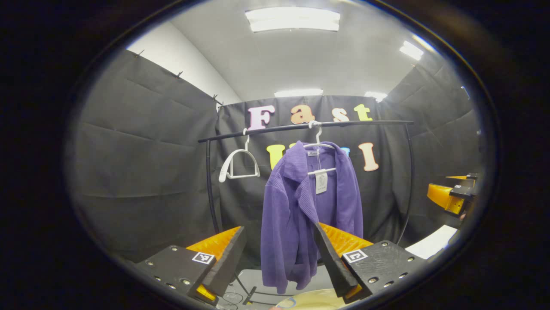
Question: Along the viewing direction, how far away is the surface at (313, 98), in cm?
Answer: 128.2

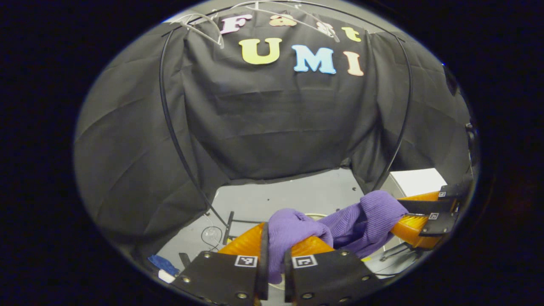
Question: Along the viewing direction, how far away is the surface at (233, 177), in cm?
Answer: 137.0

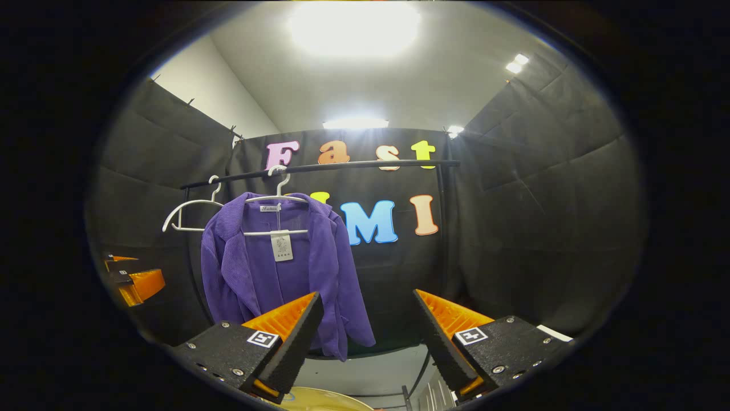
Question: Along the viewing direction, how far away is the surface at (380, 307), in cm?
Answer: 101.6

